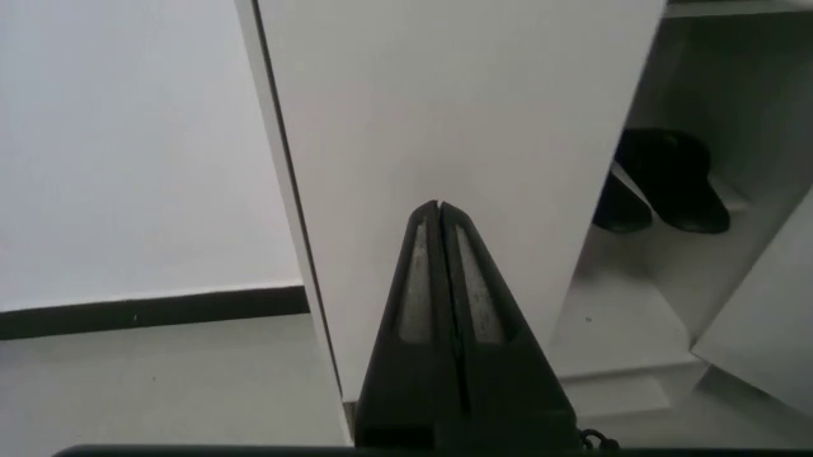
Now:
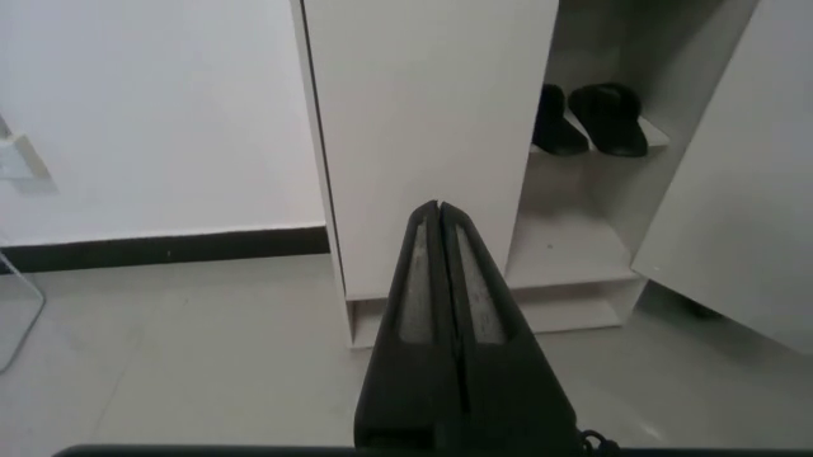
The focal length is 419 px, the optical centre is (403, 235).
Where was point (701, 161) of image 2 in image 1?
[809, 243]
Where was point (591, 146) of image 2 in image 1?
[654, 216]
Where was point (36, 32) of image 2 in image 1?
out of view
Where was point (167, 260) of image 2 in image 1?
[132, 325]
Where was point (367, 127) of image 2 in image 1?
[357, 221]
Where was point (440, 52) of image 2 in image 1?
[461, 123]
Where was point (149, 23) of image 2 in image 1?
[83, 58]
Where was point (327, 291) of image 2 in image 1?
[318, 364]
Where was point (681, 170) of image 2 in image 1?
[776, 251]
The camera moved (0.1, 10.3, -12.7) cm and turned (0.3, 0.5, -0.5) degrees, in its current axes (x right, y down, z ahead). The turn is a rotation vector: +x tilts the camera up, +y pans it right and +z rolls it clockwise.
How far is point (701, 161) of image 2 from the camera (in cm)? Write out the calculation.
Same point in image 1: (809, 243)
Lens distortion: small
With the camera's turn undone = (809, 243) rotated by (-0.3, -0.5, 0.5) degrees = (802, 249)
Disparity in x = 802 - 701 = 101 px
Pixels from centre = 802 - 403 = 399 px
Depth = (focal length * move right - pixels from centre * move ahead) / disparity = (419 * 0.1 - 399 * (-12.7)) / 101 = (41.9 - (-5067.3)) / 101 = 5109.2 / 101 = 50.6 cm
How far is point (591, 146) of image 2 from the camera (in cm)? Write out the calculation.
Same point in image 1: (654, 216)
Lens distortion: small
With the camera's turn undone = (654, 216) rotated by (-0.3, -0.5, 0.5) degrees = (649, 220)
Disparity in y = 220 - 146 = 74 px
Pixels from centre = 220 - 235 = -15 px
Depth = (focal length * move down - pixels from centre * move ahead) / disparity = (419 * 10.3 - (-15) * (-12.7)) / 74 = (4315.7 - 190.5) / 74 = 4125.2 / 74 = 55.7 cm
